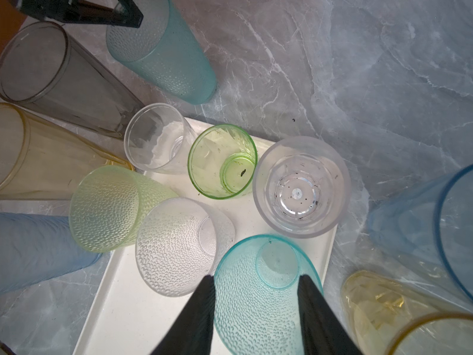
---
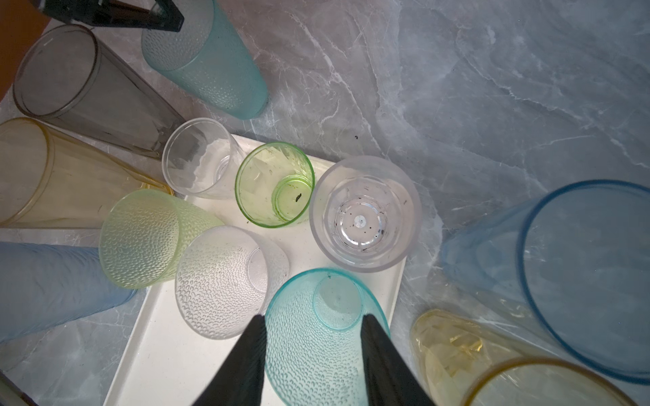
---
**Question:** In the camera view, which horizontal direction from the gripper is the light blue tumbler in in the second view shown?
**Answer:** Left.

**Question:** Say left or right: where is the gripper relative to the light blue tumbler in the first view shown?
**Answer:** Right.

